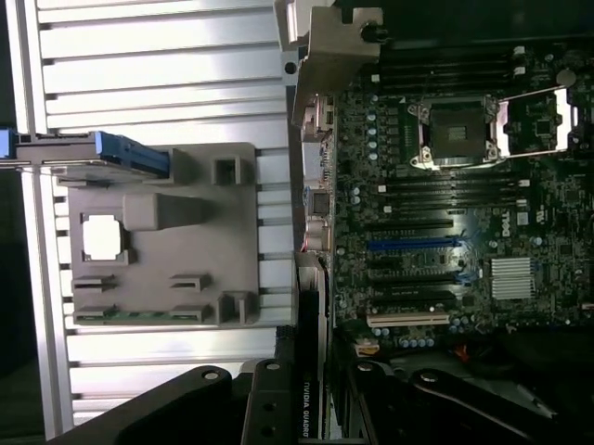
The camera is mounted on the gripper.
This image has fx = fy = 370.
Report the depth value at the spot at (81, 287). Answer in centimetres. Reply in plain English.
I'd estimate 40.3cm.
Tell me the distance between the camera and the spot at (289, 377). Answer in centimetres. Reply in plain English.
It's 9.9cm away.
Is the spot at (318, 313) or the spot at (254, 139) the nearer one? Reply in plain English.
That would be the spot at (318, 313).
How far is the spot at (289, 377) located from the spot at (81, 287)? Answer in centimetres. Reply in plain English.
roughly 38.6cm
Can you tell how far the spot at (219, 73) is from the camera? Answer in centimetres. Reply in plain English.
41.2cm or so.
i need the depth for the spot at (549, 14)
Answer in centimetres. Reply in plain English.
34.0cm or so.
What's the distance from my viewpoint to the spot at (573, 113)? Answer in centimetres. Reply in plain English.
It's about 33.2cm away.
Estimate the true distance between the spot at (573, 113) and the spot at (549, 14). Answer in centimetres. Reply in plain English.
They're about 9.8cm apart.
